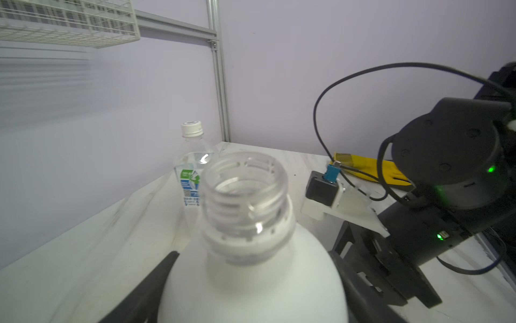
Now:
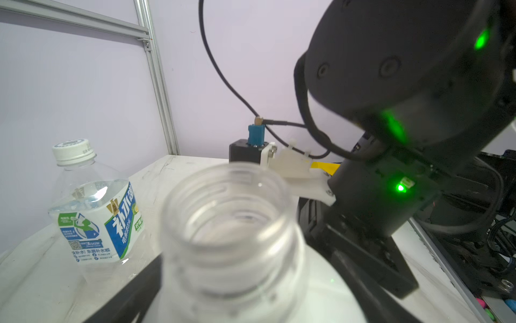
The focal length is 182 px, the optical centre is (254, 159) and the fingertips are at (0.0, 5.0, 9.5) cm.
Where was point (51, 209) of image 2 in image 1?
[176, 166]
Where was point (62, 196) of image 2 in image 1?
[183, 158]
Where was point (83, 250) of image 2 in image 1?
[191, 198]
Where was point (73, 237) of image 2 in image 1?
[187, 187]
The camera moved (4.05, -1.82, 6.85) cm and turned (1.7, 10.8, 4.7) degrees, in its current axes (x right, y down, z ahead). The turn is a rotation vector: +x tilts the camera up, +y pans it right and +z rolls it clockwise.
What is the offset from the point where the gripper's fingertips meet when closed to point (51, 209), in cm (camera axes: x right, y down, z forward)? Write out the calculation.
Same point in image 1: (176, 166)
Lens distortion: small
Without the rotation = (176, 166) rotated by (-1.7, -10.8, -4.7) degrees = (132, 181)
Disparity in x = 132 - 51 = 81 px
Pixels from centre = 132 - 254 = -122 px
Depth = (focal length × move right - pixels from centre × move ahead) / disparity = (182 × 4.05 - (-122) × 6.85) / 81 = (737.1 - (-835.7)) / 81 = 1572.8 / 81 = 19.4 cm
Right of the camera ≈ -21.7 cm
Down from the camera ≈ 5.0 cm
Offset = (right, down, depth) - fingertips = (-21.7, 5.0, 19.4) - (0.0, 5.0, 9.5) = (-21.7, 0.0, 9.9) cm
Between the fingers? no
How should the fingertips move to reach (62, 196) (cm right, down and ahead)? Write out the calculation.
Same point in image 1: (183, 158)
Lens distortion: small
Without the rotation = (183, 158) rotated by (-1.7, -10.8, -4.7) degrees = (140, 171)
Disparity in x = 140 - 62 = 78 px
Pixels from centre = 140 - 254 = -114 px
Depth = (focal length × move right - pixels from centre × move ahead) / disparity = (182 × 4.05 - (-114) × 6.85) / 78 = (737.1 - (-780.9)) / 78 = 1518 / 78 = 19.5 cm
Right of the camera ≈ -20.7 cm
Down from the camera ≈ 3.8 cm
Offset = (right, down, depth) - fingertips = (-20.7, 3.8, 19.5) - (0.0, 5.0, 9.5) = (-20.7, -1.2, 10.0) cm
Between the fingers? no
